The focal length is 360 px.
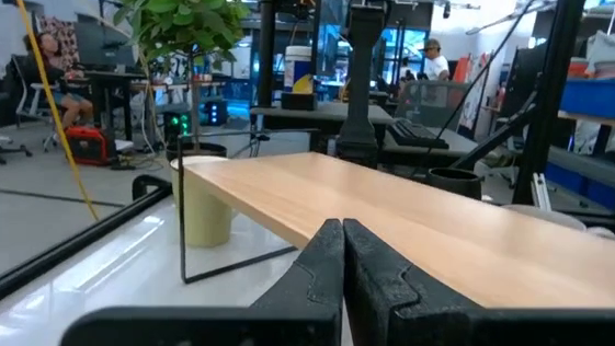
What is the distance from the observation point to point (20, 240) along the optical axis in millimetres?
2258

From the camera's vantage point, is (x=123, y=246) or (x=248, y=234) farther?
(x=248, y=234)

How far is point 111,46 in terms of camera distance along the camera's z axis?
154.11 inches

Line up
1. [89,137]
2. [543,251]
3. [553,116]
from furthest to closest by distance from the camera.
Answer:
1. [89,137]
2. [553,116]
3. [543,251]

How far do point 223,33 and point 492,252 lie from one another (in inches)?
22.10

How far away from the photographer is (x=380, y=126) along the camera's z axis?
1.19 m

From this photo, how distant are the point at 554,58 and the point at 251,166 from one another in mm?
600

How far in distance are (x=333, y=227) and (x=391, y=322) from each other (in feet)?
0.14

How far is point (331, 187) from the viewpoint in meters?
0.35

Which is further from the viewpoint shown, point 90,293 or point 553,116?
point 553,116

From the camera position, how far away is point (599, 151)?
2.91m

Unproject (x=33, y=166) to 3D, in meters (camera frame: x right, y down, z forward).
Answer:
(-2.887, -0.062, 3.717)

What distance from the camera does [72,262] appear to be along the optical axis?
46.5 centimetres

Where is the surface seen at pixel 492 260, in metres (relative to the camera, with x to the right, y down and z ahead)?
(0.120, 0.057, 0.228)

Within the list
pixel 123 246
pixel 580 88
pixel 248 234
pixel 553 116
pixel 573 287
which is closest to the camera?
pixel 573 287

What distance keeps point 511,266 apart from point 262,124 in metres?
1.05

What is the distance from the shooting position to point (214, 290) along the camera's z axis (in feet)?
1.41

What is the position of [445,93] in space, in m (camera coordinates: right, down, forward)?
(0.889, -0.511, 2.282)

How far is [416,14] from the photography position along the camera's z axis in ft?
14.98

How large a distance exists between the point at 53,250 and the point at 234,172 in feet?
0.93

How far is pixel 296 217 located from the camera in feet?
0.90

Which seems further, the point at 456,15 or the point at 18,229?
the point at 456,15

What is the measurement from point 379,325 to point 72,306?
1.412 feet
